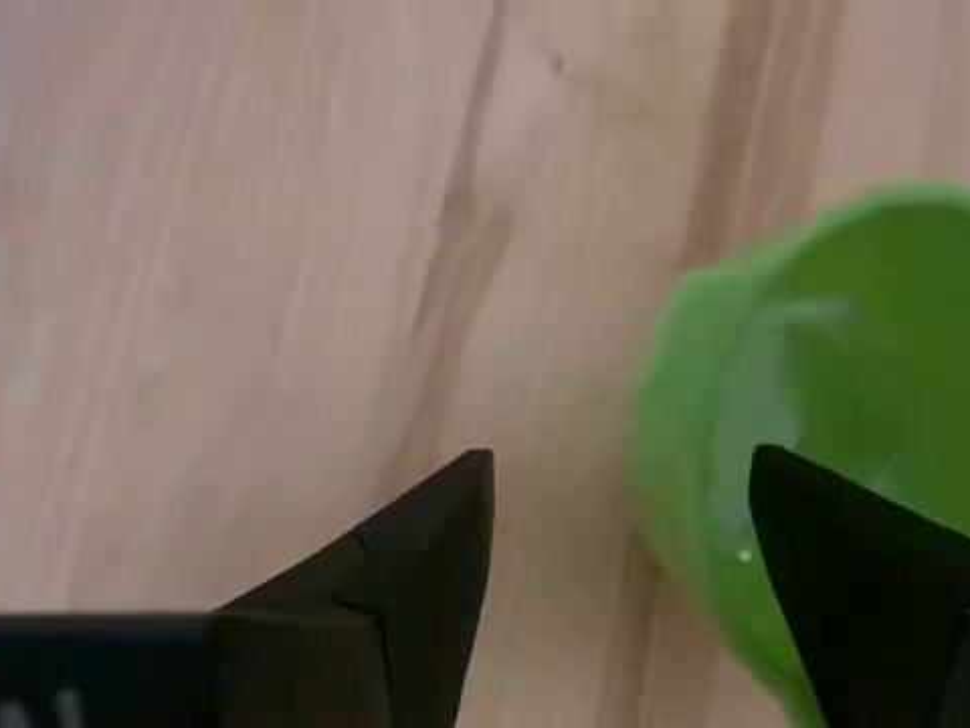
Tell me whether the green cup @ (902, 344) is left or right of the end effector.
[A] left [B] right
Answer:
B
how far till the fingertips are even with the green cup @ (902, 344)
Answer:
1.7 cm
